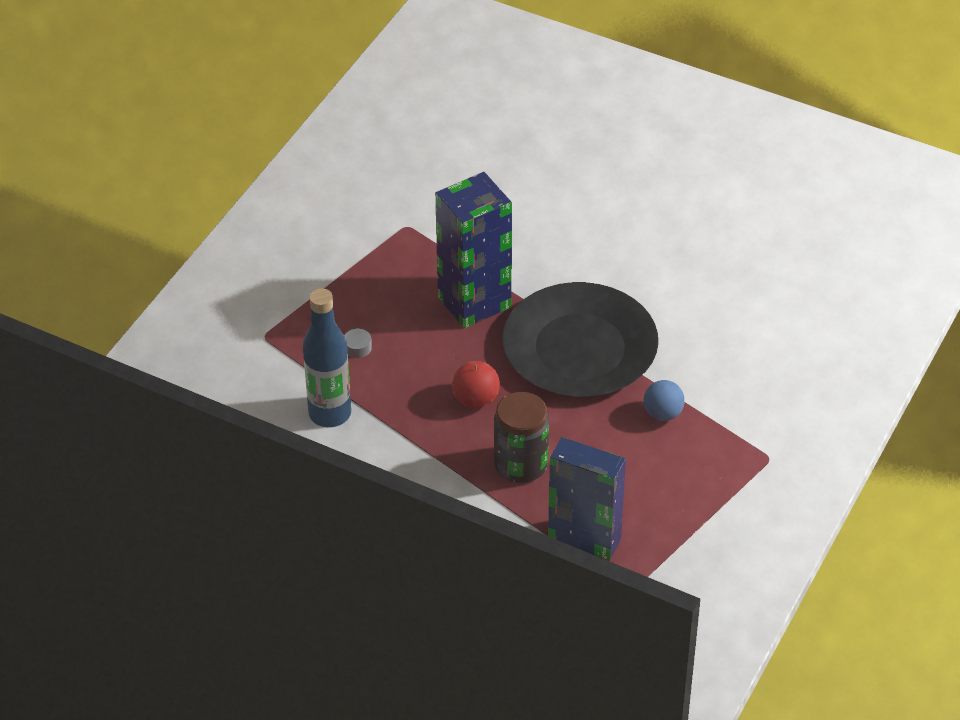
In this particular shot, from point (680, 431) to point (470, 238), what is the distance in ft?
1.293

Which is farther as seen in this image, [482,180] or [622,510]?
[482,180]

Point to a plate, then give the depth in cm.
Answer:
[580, 339], 348.7 cm

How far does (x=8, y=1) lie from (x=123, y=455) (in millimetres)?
2486

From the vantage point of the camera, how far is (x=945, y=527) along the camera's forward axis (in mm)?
4202

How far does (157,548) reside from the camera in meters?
3.020

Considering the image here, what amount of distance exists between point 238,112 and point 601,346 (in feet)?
5.456

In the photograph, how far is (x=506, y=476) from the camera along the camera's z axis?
330.7 centimetres

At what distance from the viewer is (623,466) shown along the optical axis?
3.124m

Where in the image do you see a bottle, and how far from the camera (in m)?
[326, 364], 3.290 m

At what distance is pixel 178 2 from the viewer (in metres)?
5.160

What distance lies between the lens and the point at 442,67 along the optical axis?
153.31 inches

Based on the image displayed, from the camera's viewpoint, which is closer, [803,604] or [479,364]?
[479,364]

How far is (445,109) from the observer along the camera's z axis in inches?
150.67

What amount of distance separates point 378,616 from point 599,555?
17.62 inches

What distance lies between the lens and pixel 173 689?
10.681 ft

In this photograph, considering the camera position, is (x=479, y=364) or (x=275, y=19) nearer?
(x=479, y=364)

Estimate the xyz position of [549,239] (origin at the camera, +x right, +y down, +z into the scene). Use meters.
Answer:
(0.103, -0.179, 3.632)

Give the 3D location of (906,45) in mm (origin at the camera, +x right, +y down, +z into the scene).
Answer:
(882, -651, 5055)
